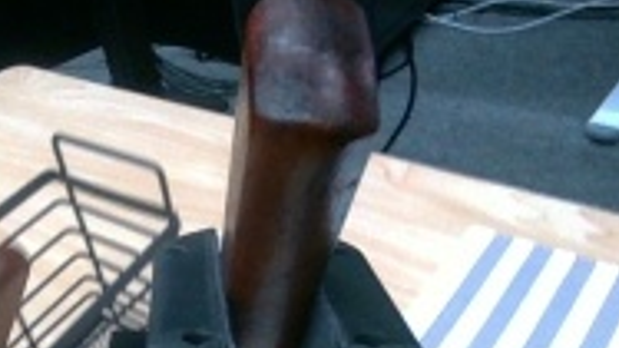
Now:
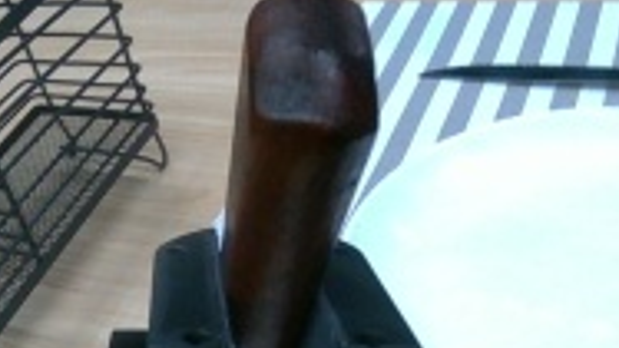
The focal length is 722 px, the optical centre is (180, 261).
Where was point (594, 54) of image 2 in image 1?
out of view
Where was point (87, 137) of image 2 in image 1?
hidden
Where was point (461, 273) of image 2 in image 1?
out of view
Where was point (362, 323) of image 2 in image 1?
on the gripper
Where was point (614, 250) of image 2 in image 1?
out of view
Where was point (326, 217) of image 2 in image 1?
on the gripper
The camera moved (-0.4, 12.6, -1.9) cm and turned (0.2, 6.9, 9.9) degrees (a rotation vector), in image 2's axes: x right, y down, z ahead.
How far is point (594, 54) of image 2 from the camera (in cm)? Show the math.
In image 1: out of view, so can't triangulate
Estimated depth ≈ 37.2 cm
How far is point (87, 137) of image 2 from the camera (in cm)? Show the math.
In image 1: hidden, so can't triangulate
Estimated depth ≈ 41.6 cm
